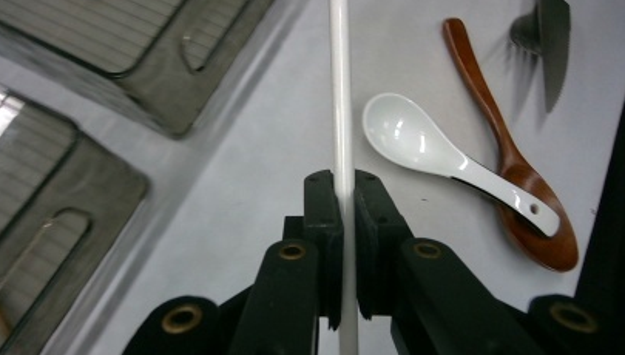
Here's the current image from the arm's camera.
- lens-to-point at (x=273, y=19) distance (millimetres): 248
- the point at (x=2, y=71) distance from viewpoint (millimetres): 232
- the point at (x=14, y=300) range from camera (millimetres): 186
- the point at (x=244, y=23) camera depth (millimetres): 223
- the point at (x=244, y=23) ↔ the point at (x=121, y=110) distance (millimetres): 99
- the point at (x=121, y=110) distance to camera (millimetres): 211
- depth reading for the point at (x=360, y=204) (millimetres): 90
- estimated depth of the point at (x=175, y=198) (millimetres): 210
